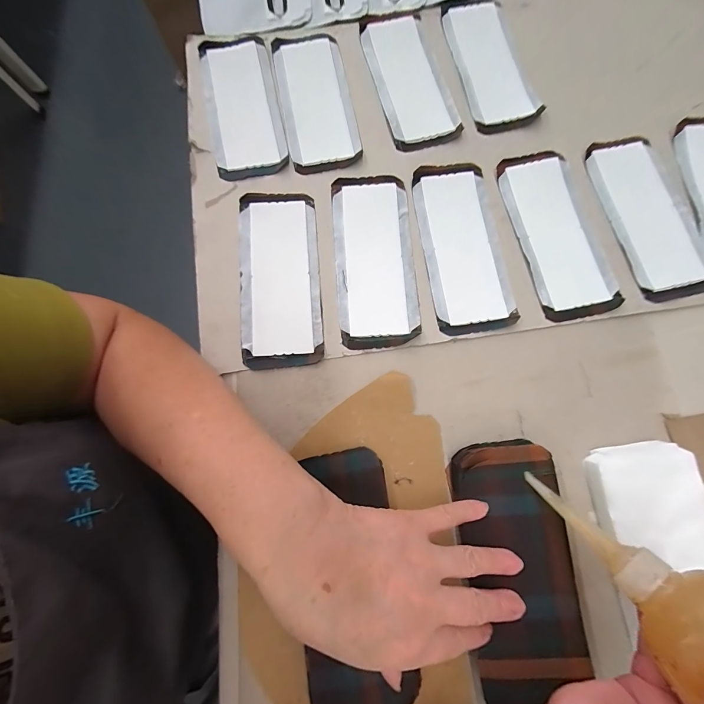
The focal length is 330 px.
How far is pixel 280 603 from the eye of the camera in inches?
6.67

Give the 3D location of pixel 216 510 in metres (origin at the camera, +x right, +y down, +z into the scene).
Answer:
(-0.076, 0.089, 0.187)

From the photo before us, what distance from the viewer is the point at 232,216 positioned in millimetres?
315

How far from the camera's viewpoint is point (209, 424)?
0.696ft

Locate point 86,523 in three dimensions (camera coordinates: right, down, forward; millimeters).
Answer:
(-157, 102, 197)

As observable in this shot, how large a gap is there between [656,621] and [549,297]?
0.23 m

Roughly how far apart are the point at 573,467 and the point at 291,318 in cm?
26.4

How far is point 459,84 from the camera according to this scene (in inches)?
13.79

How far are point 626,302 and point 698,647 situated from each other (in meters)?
0.24

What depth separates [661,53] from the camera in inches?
14.18

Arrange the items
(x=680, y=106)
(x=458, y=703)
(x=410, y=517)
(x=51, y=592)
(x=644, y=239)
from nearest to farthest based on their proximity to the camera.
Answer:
1. (x=51, y=592)
2. (x=410, y=517)
3. (x=458, y=703)
4. (x=644, y=239)
5. (x=680, y=106)

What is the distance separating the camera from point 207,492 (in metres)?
0.19

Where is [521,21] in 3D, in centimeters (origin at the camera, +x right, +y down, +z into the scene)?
(18.7, -36.4, 36.6)

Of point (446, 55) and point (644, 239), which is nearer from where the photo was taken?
point (644, 239)

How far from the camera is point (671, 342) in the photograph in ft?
0.96

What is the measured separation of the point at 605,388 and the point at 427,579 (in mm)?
219

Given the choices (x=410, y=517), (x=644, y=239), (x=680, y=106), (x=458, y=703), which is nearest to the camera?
(x=410, y=517)

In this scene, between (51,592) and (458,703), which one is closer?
(51,592)

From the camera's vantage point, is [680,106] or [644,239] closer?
[644,239]

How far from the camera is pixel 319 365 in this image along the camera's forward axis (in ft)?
0.95

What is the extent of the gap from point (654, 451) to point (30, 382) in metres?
0.43

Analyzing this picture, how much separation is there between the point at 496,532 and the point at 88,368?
0.31 meters

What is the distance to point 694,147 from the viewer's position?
329 mm
